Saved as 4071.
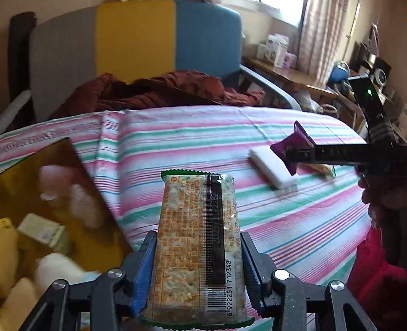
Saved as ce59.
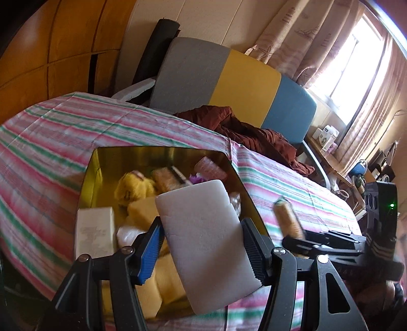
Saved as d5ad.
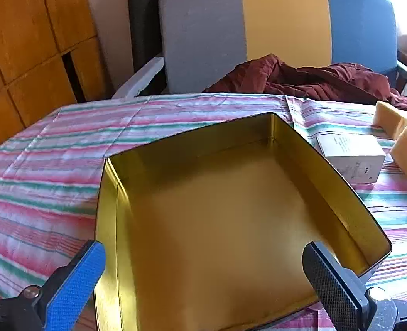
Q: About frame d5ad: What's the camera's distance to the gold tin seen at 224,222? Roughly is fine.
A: 0.29 metres
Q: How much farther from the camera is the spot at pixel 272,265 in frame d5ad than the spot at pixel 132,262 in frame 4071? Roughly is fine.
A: 0.15 metres
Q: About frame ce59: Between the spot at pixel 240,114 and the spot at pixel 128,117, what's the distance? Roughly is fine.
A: 0.73 metres
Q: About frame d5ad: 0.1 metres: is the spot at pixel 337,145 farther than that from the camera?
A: Yes
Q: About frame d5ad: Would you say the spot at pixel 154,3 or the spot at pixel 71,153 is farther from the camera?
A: The spot at pixel 154,3
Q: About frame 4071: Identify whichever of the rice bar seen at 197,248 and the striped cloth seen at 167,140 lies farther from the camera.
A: The striped cloth
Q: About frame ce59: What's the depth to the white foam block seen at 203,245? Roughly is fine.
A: 0.10 metres
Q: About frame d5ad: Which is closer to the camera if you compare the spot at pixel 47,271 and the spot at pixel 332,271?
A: The spot at pixel 332,271
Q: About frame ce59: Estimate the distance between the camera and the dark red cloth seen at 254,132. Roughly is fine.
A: 0.62 metres
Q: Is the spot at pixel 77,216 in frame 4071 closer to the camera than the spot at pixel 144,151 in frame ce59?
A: Yes
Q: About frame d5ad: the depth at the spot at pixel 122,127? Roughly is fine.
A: 0.51 metres
